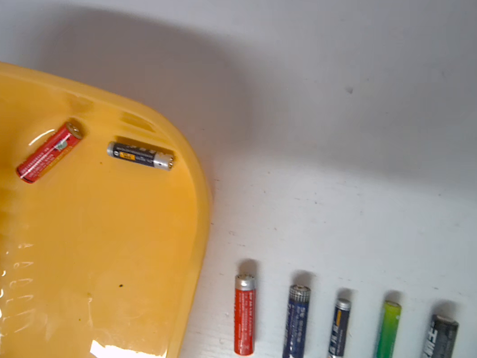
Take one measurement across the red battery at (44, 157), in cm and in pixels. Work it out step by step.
Physical span ≈ 5.2 cm
Edge pixels: (22, 179), (80, 124)
Span in pixels = √((80 − 22)² + (179 − 124)²) = 80 px
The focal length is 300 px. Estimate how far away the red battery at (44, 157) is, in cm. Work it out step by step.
Distance = focal length × physical span / span in pixels = 300 × 5.2 / 80 = 19.5 cm
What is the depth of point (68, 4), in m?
0.202
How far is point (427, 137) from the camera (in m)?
0.181
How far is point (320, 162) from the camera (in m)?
0.189
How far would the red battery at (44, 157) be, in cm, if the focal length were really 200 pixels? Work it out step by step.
Distance = focal length × physical span / span in pixels = 200 × 5.2 / 80 = 13.0 cm
